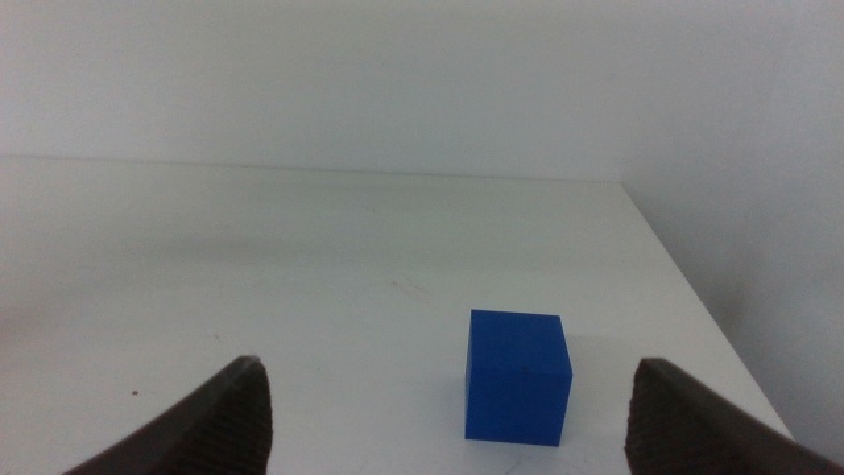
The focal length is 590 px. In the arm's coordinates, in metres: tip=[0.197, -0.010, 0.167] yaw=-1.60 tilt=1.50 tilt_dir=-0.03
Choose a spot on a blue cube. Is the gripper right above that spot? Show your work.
Blue cube: at (517, 360)
Going straight down, the gripper lands: below the picture
Error right in the picture ≈ 0.044 m
Error up in the picture ≈ 0.148 m
Picture right, in the arm's axes = (cos(yaw), sin(yaw)) = (cos(-1.60), sin(-1.60)) = (-0.029, -1.000)
Picture up, in the arm's axes = (-sin(yaw), cos(yaw)) = (1.000, -0.029)
Move = error right × picture right + error up × picture up = 0.044 × (-0.029, -1.000) + 0.148 × (1.000, -0.029) = (0.147, -0.048) m
Target = tip + move = (0.197, -0.010) + (0.147, -0.048) = (0.344, -0.058) m
Distance to move = √(0.147² + (-0.048)²) = 0.155 m
Lined up (within 0.02 m)? 0.155 ≥ 0.02, so no
